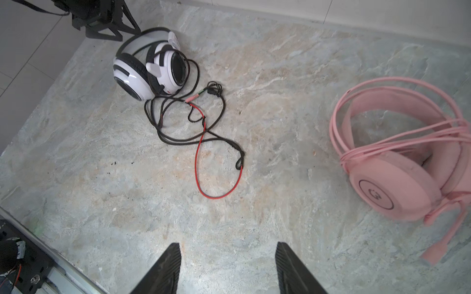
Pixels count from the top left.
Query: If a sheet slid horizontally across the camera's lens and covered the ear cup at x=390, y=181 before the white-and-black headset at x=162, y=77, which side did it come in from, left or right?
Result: right
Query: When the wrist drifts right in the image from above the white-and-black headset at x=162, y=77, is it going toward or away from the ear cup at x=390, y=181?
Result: toward
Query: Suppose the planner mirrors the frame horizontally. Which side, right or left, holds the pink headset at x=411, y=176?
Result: left
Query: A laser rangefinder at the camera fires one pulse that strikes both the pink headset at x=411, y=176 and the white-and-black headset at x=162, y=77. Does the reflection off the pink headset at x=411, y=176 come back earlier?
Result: yes
